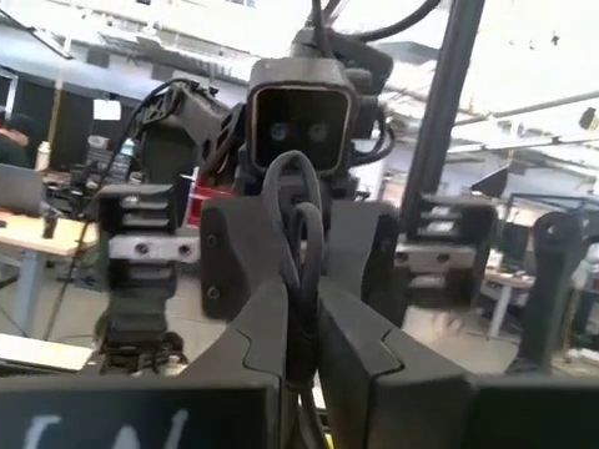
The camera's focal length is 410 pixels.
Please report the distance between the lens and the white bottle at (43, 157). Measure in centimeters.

It's 413.8 cm away.

